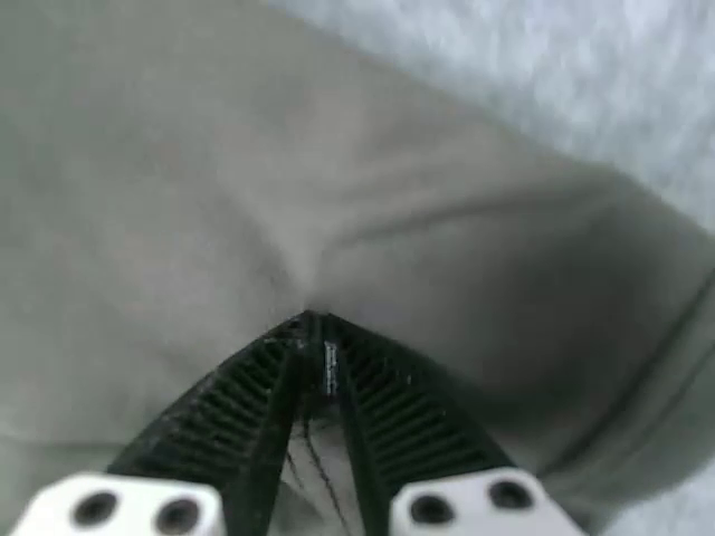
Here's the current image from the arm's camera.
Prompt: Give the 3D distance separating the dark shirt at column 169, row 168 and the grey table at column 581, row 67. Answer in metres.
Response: Approximately 0.09 m.

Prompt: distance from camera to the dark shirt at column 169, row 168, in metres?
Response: Approximately 0.12 m.

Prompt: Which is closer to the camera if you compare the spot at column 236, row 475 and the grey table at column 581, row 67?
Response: The spot at column 236, row 475.

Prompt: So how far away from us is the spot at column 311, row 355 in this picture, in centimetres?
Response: Approximately 12 cm.

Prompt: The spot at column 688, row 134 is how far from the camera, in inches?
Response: Approximately 4 in.

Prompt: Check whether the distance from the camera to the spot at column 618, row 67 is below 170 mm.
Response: Yep.

